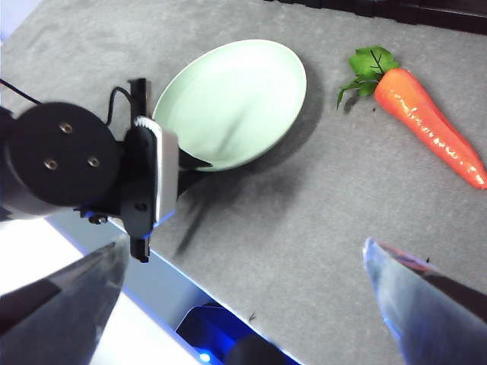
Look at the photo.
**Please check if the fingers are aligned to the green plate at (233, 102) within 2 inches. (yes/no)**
Yes.

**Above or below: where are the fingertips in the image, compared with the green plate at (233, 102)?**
Below.

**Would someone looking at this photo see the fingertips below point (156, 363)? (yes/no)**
No.

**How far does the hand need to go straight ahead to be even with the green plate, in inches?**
13.2 inches.

